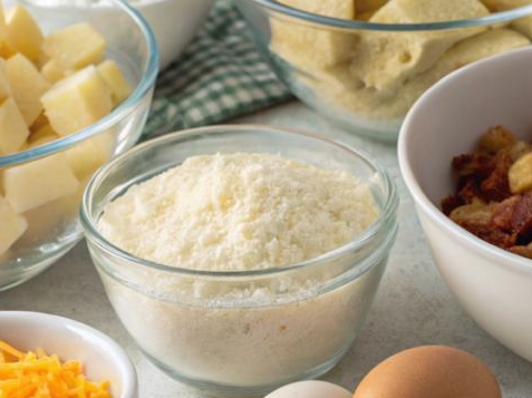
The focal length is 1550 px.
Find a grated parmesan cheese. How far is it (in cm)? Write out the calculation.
Pixel: (240, 214)
Edges: (98, 223), (375, 205)
Size in the image = sqrt((375 - 98)^2 + (223 - 205)^2) = 278 px
Real size ≈ 10.9 cm
Depth = focal length * real size / size in the image = 1550 * 10.9 / 278 = 60.8 cm
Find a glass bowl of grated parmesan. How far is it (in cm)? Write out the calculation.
Pixel: (241, 251)
Edges: (90, 251), (387, 253)
Size in the image = sqrt((387 - 90)^2 + (253 - 251)^2) = 297 px
Real size ≈ 11.7 cm
Depth = focal length * real size / size in the image = 1550 * 11.7 / 297 = 61.1 cm
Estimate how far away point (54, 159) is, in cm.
65.5
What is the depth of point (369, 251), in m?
0.609
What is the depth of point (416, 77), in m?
0.756
